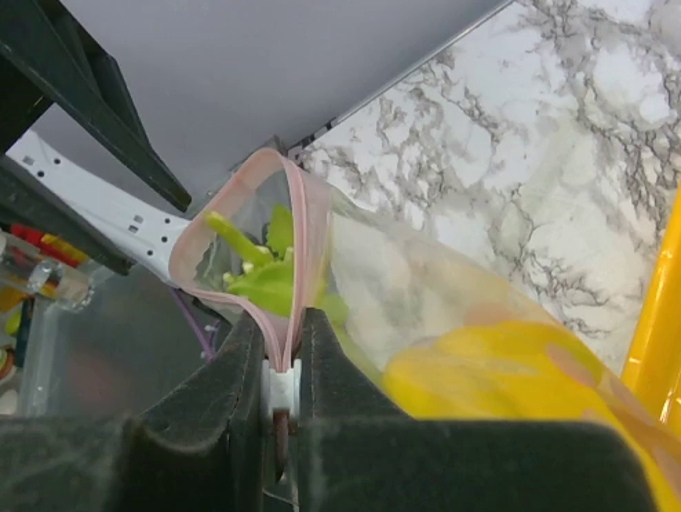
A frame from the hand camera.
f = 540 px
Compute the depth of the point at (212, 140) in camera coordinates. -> Approximately 0.784 m.
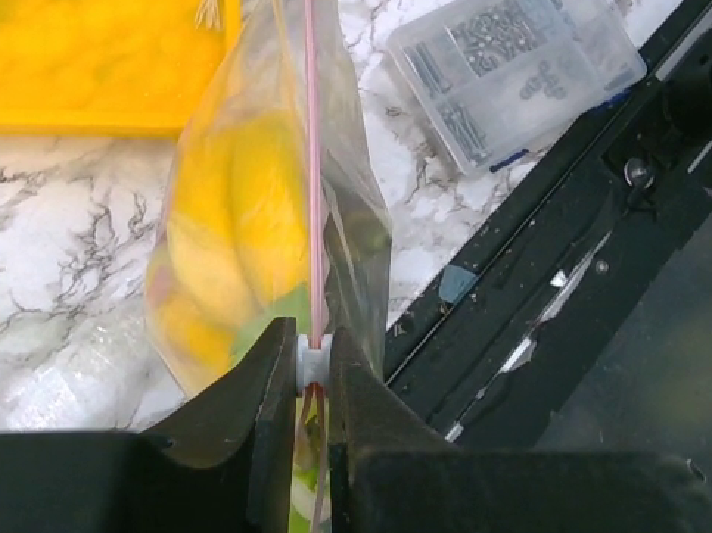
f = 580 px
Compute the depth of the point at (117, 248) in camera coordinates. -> Approximately 0.431 m.
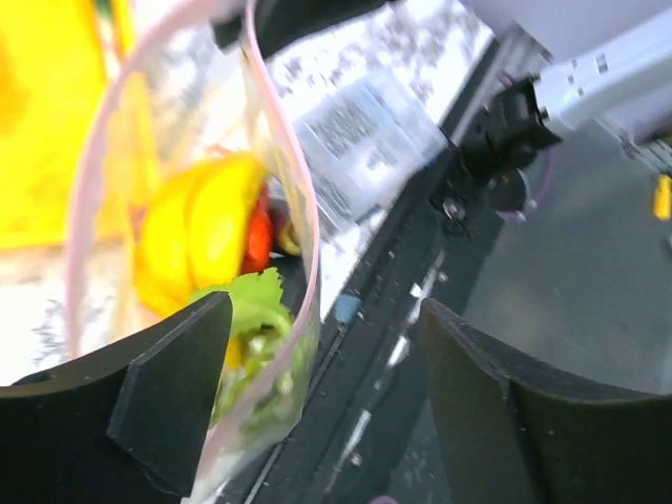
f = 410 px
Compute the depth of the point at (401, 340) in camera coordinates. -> Approximately 0.487 m.
